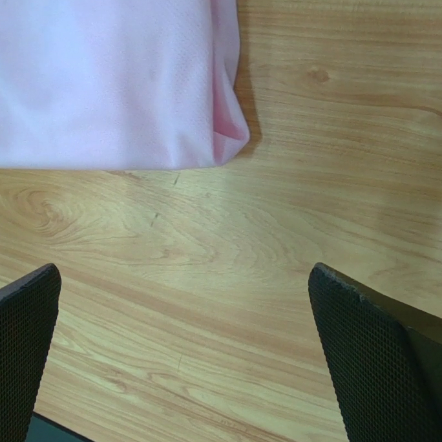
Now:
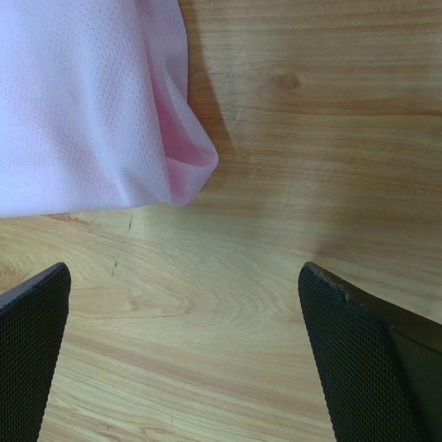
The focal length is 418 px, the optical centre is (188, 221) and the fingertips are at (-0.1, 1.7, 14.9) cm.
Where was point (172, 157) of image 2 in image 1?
[216, 130]
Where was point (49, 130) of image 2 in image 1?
[125, 98]
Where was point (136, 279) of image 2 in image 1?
[171, 229]
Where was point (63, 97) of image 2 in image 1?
[144, 74]
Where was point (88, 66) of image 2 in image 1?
[171, 52]
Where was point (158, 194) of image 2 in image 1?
[200, 159]
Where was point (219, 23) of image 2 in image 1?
[269, 28]
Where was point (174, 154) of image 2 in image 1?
[218, 128]
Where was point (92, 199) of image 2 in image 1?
[146, 159]
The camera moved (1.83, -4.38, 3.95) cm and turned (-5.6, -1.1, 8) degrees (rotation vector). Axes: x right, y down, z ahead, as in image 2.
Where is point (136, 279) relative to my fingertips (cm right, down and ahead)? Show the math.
In image 1: (171, 229)
Lens distortion: small
With the camera's turn undone = (171, 229) rotated by (5.6, 1.1, -8) degrees = (177, 190)
Shift in y = 190 - 279 = -89 px
Pixels from centre = 190 - 221 = -31 px
Depth = (focal length · move down - pixels from centre · move ahead) / shift = (418 · (-4.38) - (-31) · 3.95) / (-89) = (-1830.84 - (-122.45)) / (-89) = -1708.39 / (-89) = 19.2 cm
Right of the camera = (x - centre x) · depth / focal length = (136 - 188) · 19.2 / 418 = -2.4 cm
Down from the camera = (y - centre y) · depth / focal length = (279 - 221) · 19.2 / 418 = 2.7 cm
Offset = (right, down, depth) - fingertips = (-2.4, 2.7, 19.2) - (-0.1, 1.7, 14.9) = (-2.3, 1.0, 4.3) cm
Between the fingers? no
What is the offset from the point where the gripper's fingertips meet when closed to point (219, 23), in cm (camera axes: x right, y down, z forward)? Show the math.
In image 1: (269, 28)
Lens distortion: small
With the camera's turn undone = (269, 28) rotated by (5.6, 1.1, -8) degrees = (250, -36)
Shift in y = -36 - 23 = -59 px
Pixels from centre = -36 - 221 = -257 px
Depth = (focal length · move down - pixels from centre · move ahead) / shift = (418 · (-4.38) - (-257) · 3.95) / (-59) = (-1830.84 - (-1015.15)) / (-59) = -815.69 / (-59) = 13.8 cm
Right of the camera = (x - centre x) · depth / focal length = (219 - 188) · 13.8 / 418 = 1.0 cm
Down from the camera = (y - centre y) · depth / focal length = (23 - 221) · 13.8 / 418 = -6.5 cm
Offset = (right, down, depth) - fingertips = (1.0, -6.5, 13.8) - (-0.1, 1.7, 14.9) = (1.1, -8.2, -1.1) cm
Between the fingers? no
